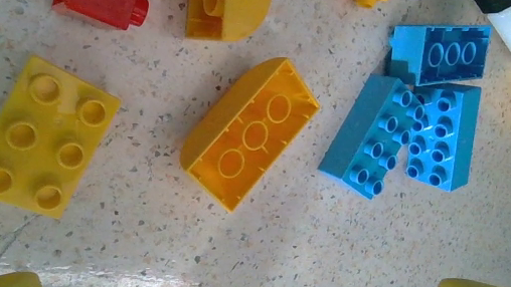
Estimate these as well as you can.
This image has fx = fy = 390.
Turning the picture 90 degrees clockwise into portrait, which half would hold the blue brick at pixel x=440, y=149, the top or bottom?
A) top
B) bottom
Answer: B
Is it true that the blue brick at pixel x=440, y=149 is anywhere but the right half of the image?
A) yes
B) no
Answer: B
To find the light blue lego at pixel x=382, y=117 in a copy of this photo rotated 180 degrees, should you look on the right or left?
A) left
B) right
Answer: A
